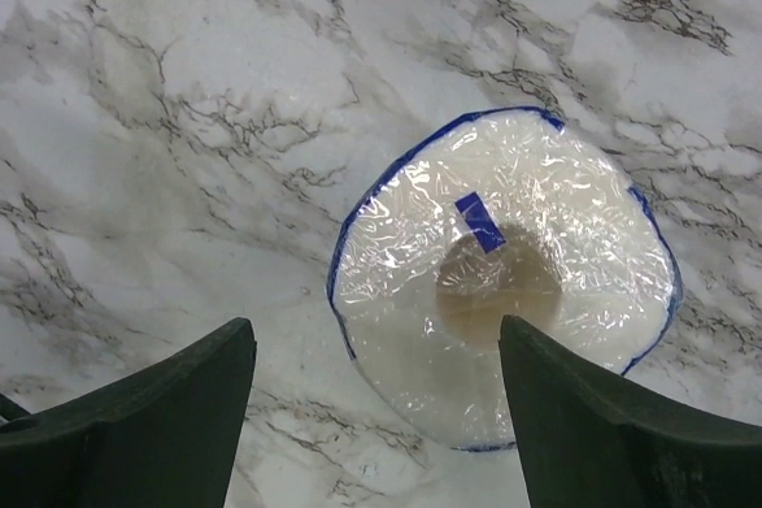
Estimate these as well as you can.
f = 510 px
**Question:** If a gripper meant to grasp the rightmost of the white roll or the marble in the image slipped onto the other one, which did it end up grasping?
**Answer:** the marble

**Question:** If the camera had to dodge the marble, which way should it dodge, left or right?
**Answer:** right

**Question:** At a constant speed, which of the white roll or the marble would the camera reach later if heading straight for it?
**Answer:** the marble

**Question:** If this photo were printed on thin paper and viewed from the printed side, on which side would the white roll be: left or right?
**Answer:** right

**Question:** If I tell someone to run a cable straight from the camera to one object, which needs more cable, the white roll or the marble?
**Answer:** the marble

